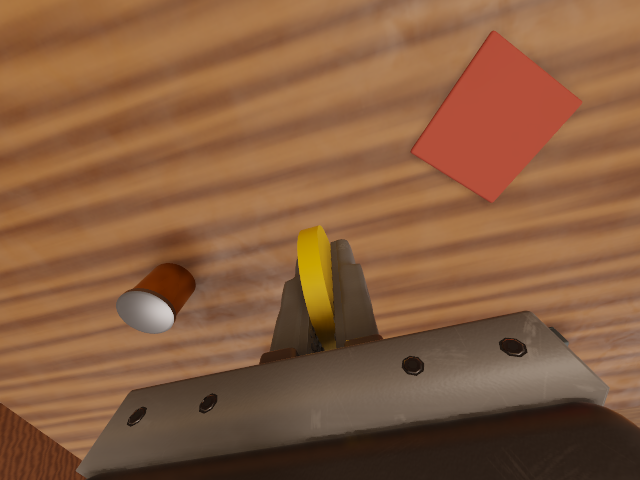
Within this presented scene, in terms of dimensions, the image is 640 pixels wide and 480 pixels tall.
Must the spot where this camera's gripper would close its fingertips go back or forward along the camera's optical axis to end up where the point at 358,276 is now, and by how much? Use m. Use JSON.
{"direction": "back", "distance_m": 0.043}

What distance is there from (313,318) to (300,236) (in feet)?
0.117

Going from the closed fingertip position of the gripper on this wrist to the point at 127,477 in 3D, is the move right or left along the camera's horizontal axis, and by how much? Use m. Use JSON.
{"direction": "left", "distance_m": 0.044}

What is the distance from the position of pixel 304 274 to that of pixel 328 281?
0.49 inches

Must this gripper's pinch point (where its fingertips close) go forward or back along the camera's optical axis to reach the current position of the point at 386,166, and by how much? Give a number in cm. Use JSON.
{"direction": "forward", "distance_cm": 11.0}

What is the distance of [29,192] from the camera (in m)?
0.285

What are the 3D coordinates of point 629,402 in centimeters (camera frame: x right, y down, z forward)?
(52.0, 27.3, 43.0)

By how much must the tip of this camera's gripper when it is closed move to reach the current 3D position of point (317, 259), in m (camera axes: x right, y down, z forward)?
(-0.005, -0.003, -0.053)

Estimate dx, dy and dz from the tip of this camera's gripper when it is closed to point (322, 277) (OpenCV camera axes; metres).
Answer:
(-0.003, 0.004, -0.056)

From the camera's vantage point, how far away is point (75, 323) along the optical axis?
14.77 inches

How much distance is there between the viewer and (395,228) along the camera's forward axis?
295mm

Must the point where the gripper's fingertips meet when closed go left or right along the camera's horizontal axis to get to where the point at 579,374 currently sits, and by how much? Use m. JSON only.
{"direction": "right", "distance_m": 0.043}

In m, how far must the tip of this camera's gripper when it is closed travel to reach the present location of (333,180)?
0.139

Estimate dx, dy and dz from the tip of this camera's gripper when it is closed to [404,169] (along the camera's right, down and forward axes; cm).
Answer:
(8.3, -8.4, 11.1)

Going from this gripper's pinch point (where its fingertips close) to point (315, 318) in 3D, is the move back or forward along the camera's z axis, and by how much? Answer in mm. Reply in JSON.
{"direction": "back", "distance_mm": 56}

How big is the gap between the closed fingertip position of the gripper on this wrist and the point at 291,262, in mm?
171

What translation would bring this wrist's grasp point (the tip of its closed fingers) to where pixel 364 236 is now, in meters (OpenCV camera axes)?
(0.048, -0.015, 0.147)

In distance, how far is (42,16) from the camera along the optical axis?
215 millimetres

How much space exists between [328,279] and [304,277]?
13 mm

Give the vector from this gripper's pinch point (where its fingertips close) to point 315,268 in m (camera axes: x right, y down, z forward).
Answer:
(-0.006, 0.000, -0.055)
